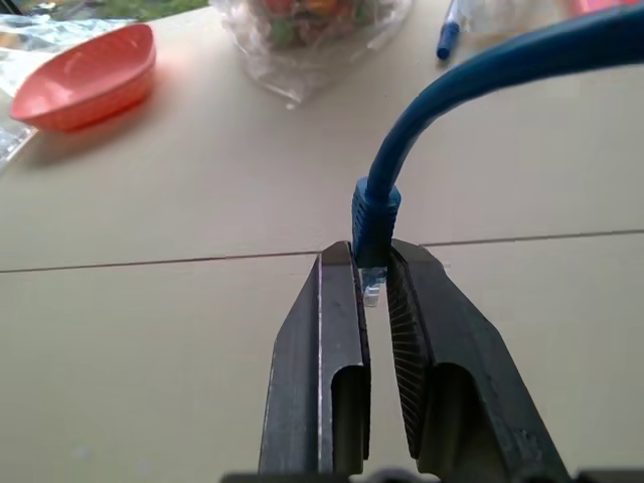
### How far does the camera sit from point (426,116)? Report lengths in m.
0.065

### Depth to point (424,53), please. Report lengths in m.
0.310

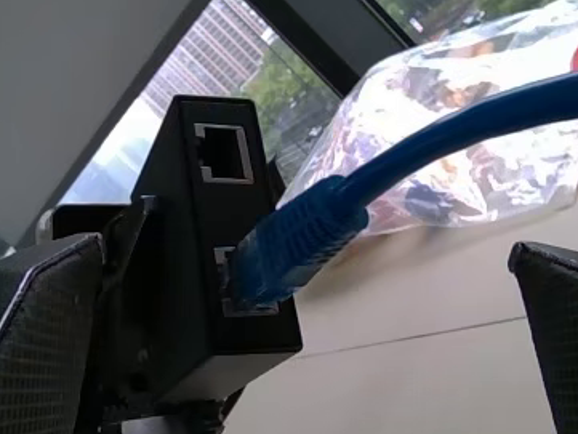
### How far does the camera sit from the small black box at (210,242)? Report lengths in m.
0.121

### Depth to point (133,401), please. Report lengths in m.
0.161

